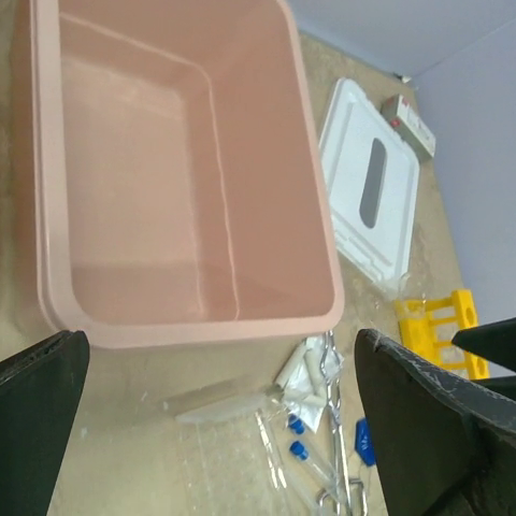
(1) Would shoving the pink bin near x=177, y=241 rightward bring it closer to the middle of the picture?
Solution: yes
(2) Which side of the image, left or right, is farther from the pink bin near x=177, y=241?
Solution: right
